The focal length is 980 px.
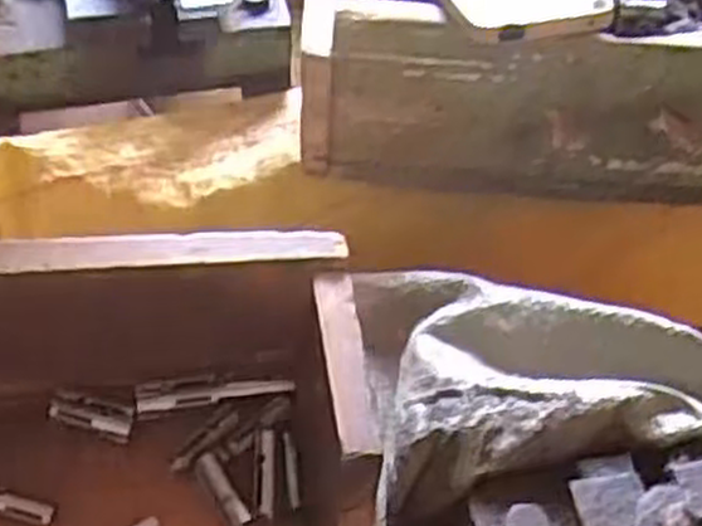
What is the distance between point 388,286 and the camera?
49.6cm

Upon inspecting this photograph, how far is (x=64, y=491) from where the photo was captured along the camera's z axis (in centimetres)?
42.9

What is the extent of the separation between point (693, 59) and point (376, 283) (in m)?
0.21

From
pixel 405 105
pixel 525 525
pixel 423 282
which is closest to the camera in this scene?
pixel 525 525

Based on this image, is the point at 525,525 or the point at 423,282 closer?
the point at 525,525

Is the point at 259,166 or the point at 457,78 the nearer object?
the point at 457,78

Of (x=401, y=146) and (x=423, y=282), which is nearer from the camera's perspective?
(x=423, y=282)

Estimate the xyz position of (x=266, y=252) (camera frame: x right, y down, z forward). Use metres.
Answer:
(-0.036, -0.005, 0.422)

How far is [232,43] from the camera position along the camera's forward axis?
630 mm

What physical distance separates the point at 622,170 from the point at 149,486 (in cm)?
32.1

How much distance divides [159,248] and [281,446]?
0.344ft

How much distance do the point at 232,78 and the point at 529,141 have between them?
0.668 ft

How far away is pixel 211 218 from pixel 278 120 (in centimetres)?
8.0

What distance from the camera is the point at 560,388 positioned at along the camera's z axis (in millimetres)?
429

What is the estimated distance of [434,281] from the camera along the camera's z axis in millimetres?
485

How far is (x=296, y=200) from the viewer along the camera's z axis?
61.0 centimetres

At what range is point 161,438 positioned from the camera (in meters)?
0.45

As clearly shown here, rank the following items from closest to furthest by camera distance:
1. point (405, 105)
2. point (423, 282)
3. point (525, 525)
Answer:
point (525, 525), point (423, 282), point (405, 105)

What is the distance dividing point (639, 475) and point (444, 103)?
231 millimetres

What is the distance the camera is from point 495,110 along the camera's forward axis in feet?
1.78

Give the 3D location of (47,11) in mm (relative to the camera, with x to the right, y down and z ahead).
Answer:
(-186, -154, 613)

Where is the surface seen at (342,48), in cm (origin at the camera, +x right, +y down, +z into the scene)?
(-0.4, -11.4, 52.1)

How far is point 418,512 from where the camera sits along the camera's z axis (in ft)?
1.45
